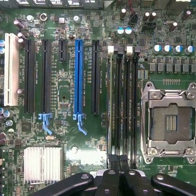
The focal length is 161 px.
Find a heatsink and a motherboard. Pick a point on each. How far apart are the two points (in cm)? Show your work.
Heatsink: pixel (43, 164), depth ≈ 19.3 cm
Motherboard: pixel (61, 102), depth ≈ 20.4 cm
Offset across the image ≈ 7.8 cm
Depth offset = 20.4 - 19.3 = 1.1 cm
Total distance = √(offset across the image² + depth offset²) = √(7.8² + 1.1²) = 7.9 cm
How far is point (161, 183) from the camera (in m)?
0.088
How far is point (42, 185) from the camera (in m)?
0.203
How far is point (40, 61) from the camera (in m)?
0.204
